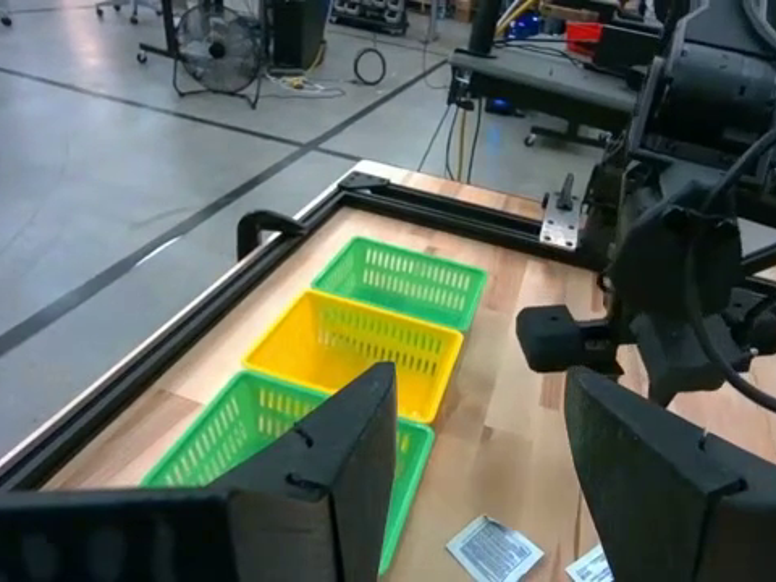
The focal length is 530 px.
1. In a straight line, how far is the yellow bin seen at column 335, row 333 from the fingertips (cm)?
40.3 centimetres
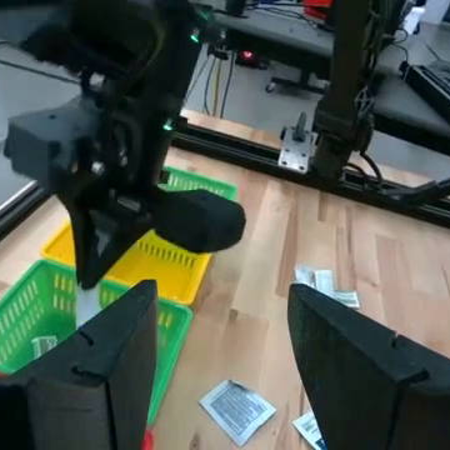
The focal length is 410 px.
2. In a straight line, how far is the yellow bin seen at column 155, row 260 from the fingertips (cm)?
38.4 centimetres
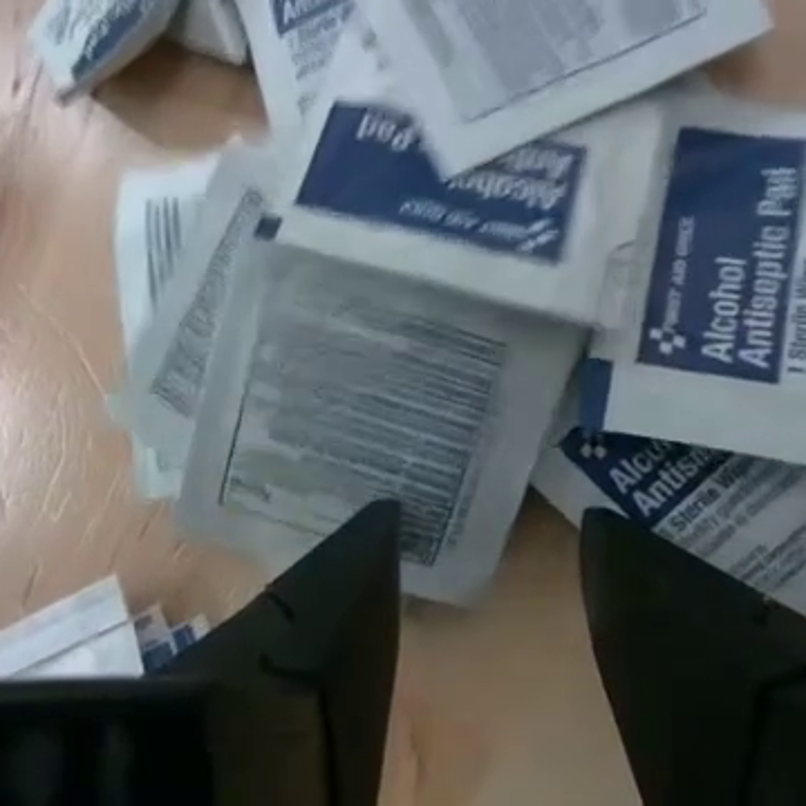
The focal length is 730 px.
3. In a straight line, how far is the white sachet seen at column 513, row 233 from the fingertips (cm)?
4.5 centimetres
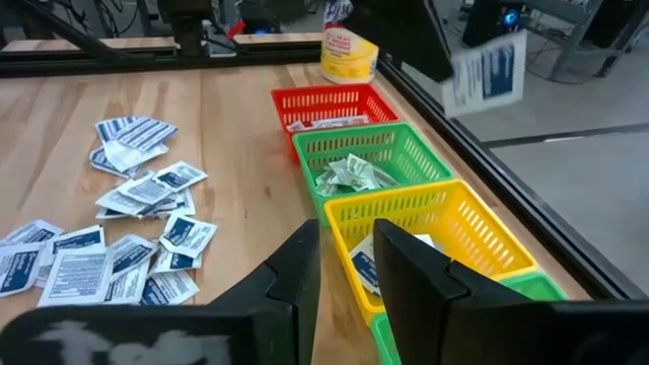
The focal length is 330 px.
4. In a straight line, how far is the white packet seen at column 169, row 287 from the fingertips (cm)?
24.3 centimetres
